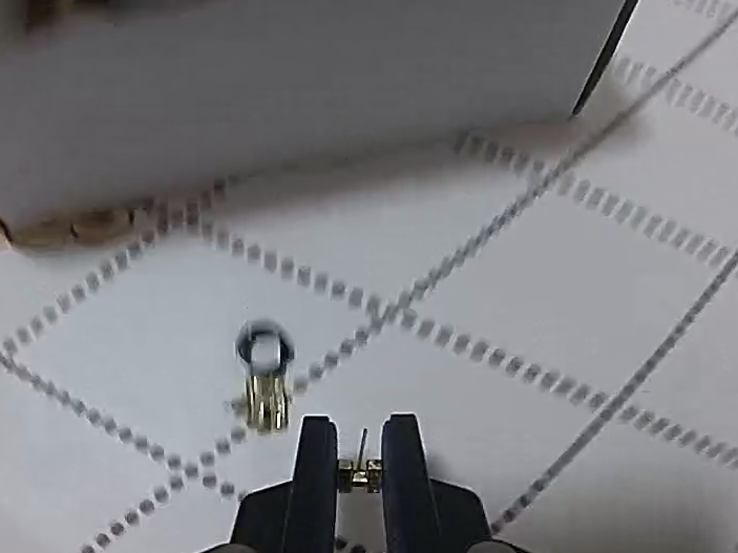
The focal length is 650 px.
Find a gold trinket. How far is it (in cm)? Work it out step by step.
Position in the image: (268, 401)
Endpoints: (264, 321), (264, 431)
Span in pixels = 431 - 321 = 110 px
Physical span: about 2.8 cm
Distance = focal length * physical span / span in pixels = 650 * 2.8 / 110 = 16.5 cm
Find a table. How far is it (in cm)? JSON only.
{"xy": [665, 289], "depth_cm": 16.8}
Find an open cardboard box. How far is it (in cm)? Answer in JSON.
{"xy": [245, 100], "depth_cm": 14.6}
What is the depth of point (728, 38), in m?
0.210
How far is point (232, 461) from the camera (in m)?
0.148
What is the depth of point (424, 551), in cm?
7.7
